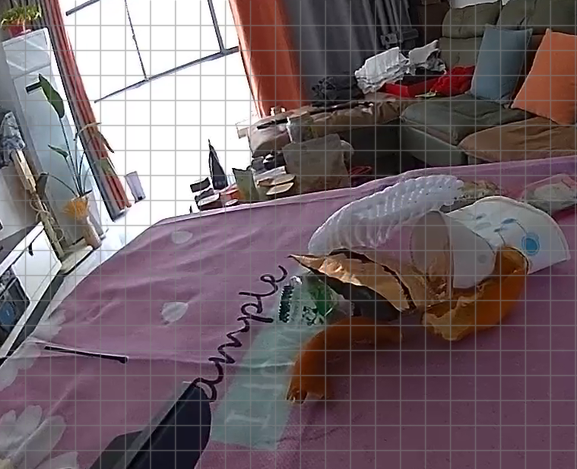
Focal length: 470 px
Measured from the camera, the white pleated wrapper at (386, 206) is 26.9 cm away.
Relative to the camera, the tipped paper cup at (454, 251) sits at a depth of 24.9 cm.
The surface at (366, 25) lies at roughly 361.2 cm from the camera.
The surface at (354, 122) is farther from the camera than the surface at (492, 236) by 220.0 cm.
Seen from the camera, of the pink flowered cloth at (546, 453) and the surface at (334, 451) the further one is the surface at (334, 451).
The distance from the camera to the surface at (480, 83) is 213.0 cm.
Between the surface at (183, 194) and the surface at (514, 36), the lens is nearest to the surface at (514, 36).
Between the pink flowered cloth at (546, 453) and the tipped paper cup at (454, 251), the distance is 12.5 cm.
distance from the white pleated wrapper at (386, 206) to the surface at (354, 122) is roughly 228.4 cm
